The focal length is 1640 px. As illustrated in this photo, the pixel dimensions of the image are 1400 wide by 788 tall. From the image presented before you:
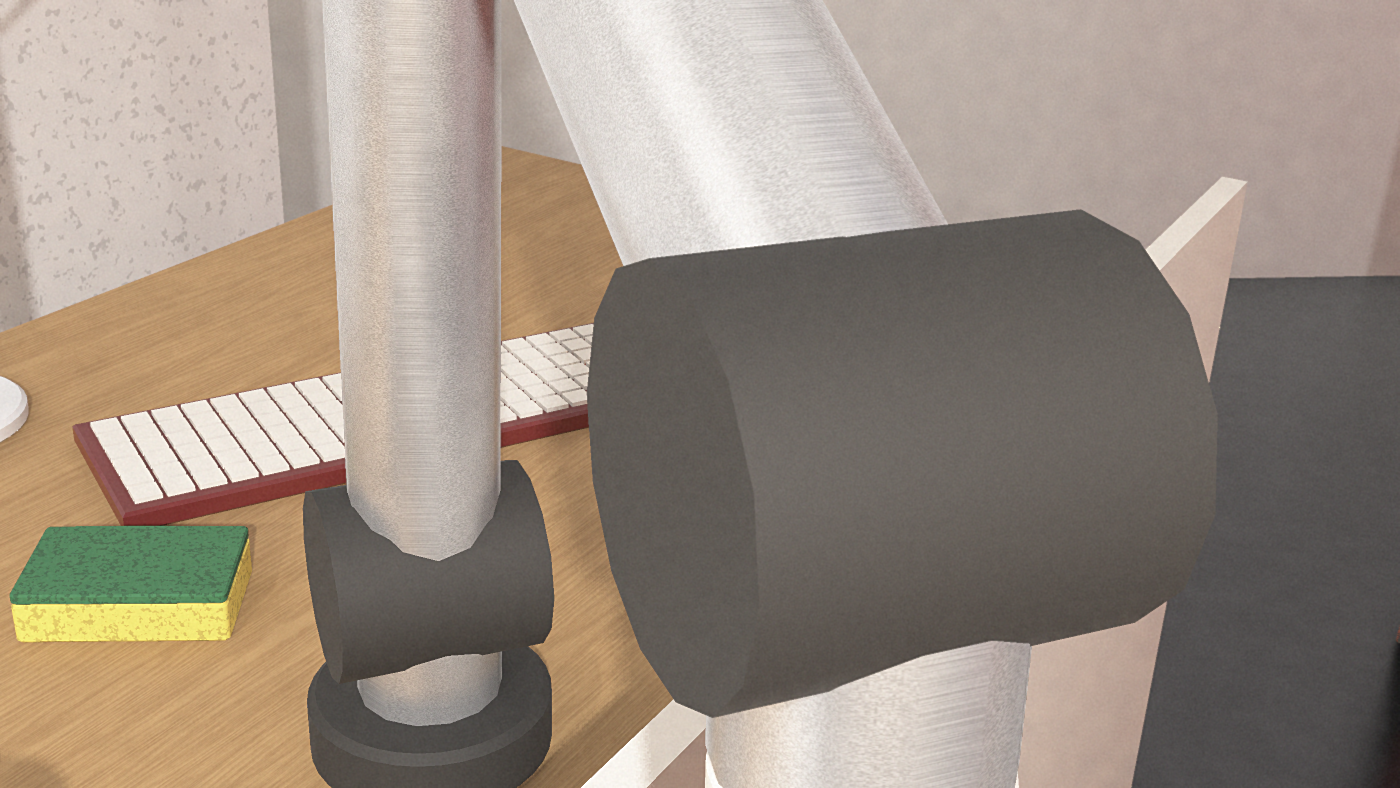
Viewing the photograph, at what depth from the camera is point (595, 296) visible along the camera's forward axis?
1.302 metres

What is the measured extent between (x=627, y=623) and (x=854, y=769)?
58.0 cm

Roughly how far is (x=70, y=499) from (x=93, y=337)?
24.3cm

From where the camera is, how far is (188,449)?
101.2 centimetres

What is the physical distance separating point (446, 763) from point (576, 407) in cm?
39.6

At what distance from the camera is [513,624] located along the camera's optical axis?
730 mm

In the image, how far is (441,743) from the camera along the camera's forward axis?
73.5 cm

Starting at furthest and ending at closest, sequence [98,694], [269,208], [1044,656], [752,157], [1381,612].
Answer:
[1381,612], [269,208], [1044,656], [98,694], [752,157]

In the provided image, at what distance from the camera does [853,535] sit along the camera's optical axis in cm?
27.8

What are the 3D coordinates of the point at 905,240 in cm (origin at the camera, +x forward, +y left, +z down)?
(31.3, -3.9, -2.9)

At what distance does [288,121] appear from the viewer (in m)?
3.530

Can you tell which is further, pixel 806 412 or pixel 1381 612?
pixel 1381 612

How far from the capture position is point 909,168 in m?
0.339

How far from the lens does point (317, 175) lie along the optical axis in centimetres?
359.0

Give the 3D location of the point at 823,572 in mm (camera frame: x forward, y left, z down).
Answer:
(277, -21, 30)

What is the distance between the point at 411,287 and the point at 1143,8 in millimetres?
3342

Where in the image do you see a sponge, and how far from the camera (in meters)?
(132, 584), 0.851 meters

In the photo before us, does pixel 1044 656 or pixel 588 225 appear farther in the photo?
pixel 588 225
